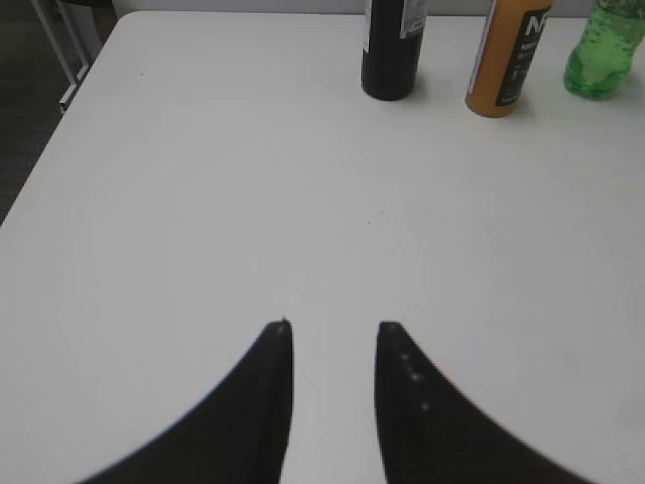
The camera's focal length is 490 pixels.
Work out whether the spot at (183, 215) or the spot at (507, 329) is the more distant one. The spot at (183, 215).
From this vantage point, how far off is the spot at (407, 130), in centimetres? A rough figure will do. 52 centimetres.
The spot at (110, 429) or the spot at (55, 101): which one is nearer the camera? The spot at (110, 429).
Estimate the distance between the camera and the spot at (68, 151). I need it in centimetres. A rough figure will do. 49 centimetres.
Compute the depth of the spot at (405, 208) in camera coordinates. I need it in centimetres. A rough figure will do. 45 centimetres.
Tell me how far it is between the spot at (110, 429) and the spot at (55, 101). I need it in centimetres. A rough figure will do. 182 centimetres.
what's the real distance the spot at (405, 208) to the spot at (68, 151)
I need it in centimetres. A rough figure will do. 33 centimetres.
